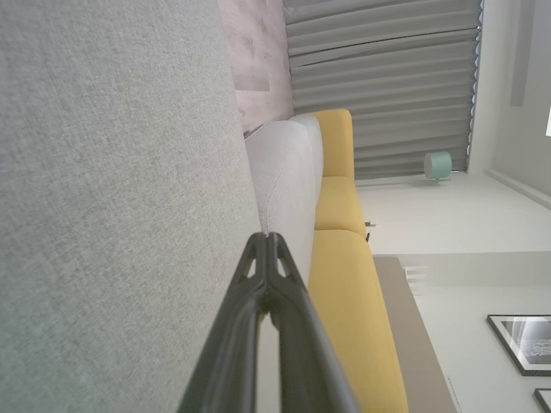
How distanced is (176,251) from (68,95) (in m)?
0.107

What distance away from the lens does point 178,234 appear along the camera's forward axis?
192mm

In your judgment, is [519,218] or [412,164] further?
[412,164]

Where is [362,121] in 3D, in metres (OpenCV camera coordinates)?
(1.040, -1.024, 3.445)

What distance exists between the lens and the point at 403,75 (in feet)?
10.512

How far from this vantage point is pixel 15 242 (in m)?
0.095

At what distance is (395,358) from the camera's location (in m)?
0.920

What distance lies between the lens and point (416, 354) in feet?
3.945

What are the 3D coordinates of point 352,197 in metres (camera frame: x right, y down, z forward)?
(0.600, -0.070, 2.236)

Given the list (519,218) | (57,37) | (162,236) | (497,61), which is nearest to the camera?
(57,37)

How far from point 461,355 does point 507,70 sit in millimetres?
3070

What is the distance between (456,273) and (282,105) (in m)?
2.017

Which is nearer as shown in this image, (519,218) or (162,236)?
(162,236)

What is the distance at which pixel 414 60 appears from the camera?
313.3 centimetres

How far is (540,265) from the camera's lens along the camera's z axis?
181.2 cm

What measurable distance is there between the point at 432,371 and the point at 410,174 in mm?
2877

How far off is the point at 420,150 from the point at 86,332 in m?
3.882

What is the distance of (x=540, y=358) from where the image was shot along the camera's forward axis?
4.456 feet

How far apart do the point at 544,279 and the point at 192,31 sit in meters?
2.540

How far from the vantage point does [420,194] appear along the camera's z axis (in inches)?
115.20

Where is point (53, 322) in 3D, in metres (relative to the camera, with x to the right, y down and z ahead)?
(-0.090, 0.047, 0.105)

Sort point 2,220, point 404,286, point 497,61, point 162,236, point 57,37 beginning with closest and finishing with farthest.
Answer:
point 2,220 → point 57,37 → point 162,236 → point 404,286 → point 497,61
